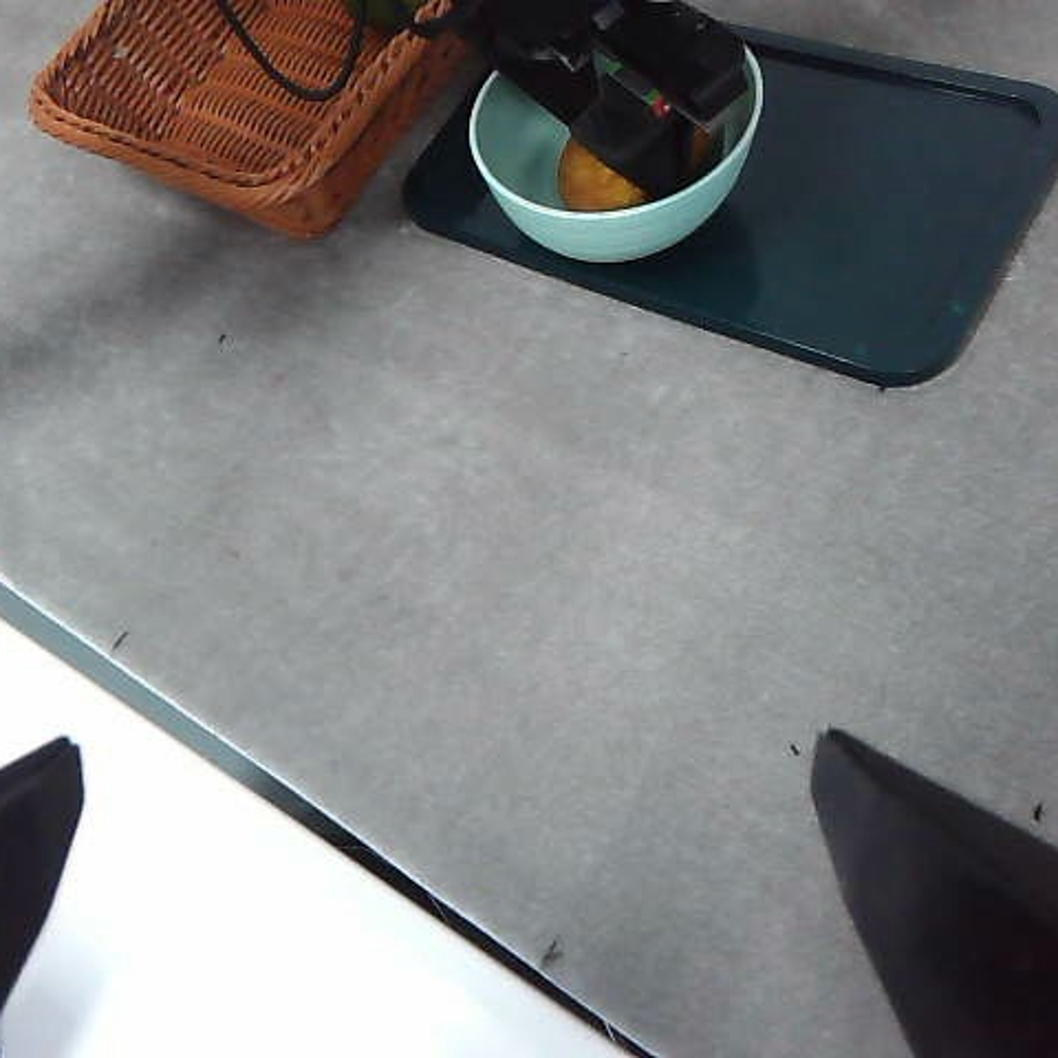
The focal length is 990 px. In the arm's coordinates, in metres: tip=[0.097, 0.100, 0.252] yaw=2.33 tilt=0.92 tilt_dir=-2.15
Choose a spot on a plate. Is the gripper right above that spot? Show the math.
Plate: at (915, 221)
Going straight down, the gripper lands at: (656, 969)
Gap right in the image ≈ 0.135 m
Gap up in the image ≈ 0.283 m
Image right, in the arm's axes = (cos(yaw), sin(yaw)) = (cos(2.33), sin(2.33)) = (-0.688, 0.725)
Image up, in the arm's axes = (-sin(yaw), cos(yaw)) = (-0.725, -0.688)
Move = gap right × image right + gap up × image up = 0.135 × (-0.688, 0.725) + 0.283 × (-0.725, -0.688) = (-0.298, -0.097) m
Target = tip + move = (0.097, 0.100) + (-0.298, -0.097) = (-0.201, 0.003) m
Distance to move = √((-0.298)² + (-0.097)²) = 0.313 m
Lined up (within 0.02 m)? 0.313 ≥ 0.02, so no
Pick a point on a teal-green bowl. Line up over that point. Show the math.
Teal-green bowl: at (607, 228)
Going straight down, the gripper lands at: (656, 969)
Gap right in the image ≈ 0.013 m (measured in the arm's xy plane; from this camera angle, the point appears left of the landing spot)
Gap up in the image ≈ 0.266 m
Image right, in the arm's axes = (cos(yaw), sin(yaw)) = (cos(2.33), sin(2.33)) = (-0.688, 0.725)
Image up, in the arm's axes = (-sin(yaw), cos(yaw)) = (-0.725, -0.688)
Move = gap right × image right + gap up × image up = 0.013 × (-0.688, 0.725) + 0.266 × (-0.725, -0.688) = (-0.202, -0.174) m
Target = tip + move = (0.097, 0.100) + (-0.202, -0.174) = (-0.105, -0.074) m
Distance to move = √((-0.202)² + (-0.174)²) = 0.267 m
Lined up already (within 0.02 m)? 0.267 ≥ 0.02, so no
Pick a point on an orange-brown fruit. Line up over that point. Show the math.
Orange-brown fruit: at (589, 179)
Going straight down, the gripper lands at: (656, 969)
Gap right in the image ≈ 0.008 m (measured in the arm's xy plane; from this camera angle, the point appears left of the landing spot)
Gap up in the image ≈ 0.299 m
Image right, in the arm's axes = (cos(yaw), sin(yaw)) = (cos(2.33), sin(2.33)) = (-0.688, 0.725)
Image up, in the arm's axes = (-sin(yaw), cos(yaw)) = (-0.725, -0.688)
Move = gap right × image right + gap up × image up = 0.008 × (-0.688, 0.725) + 0.299 × (-0.725, -0.688) = (-0.222, -0.200) m
Target = tip + move = (0.097, 0.100) + (-0.222, -0.200) = (-0.125, -0.100) m
Distance to move = √((-0.222)² + (-0.200)²) = 0.299 m
Lined up already (within 0.02 m)? 0.299 ≥ 0.02, so no
